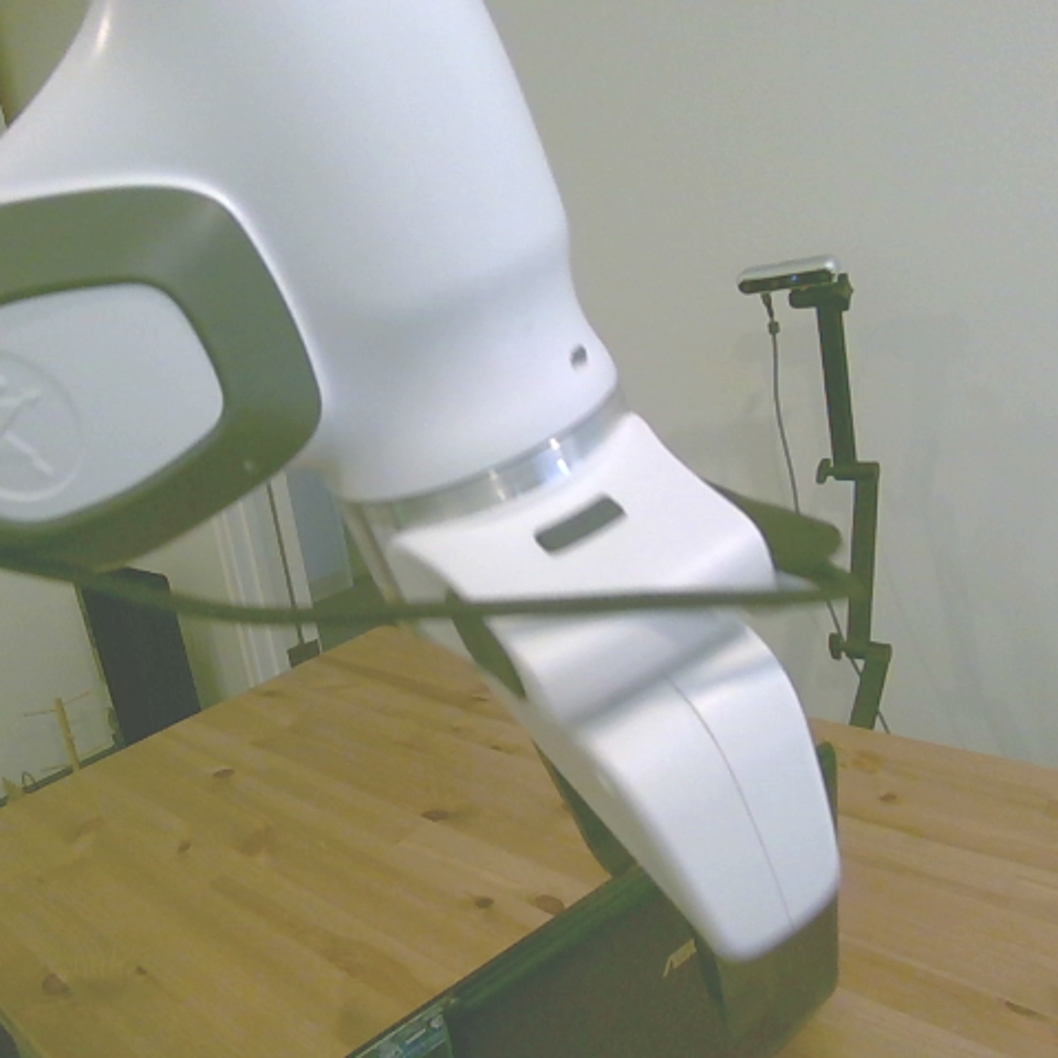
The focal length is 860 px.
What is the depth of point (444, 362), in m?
0.197
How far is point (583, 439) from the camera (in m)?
0.212
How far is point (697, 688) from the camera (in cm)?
18.8
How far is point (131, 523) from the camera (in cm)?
19.7
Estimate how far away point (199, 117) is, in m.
0.177
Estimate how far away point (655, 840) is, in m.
0.182
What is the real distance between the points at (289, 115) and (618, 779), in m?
0.152
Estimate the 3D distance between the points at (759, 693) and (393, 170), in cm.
13.6
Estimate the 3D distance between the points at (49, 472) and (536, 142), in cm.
13.4
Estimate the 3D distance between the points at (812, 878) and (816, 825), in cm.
1.3
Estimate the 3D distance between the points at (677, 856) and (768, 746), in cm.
3.1
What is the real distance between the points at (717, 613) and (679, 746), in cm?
2.9
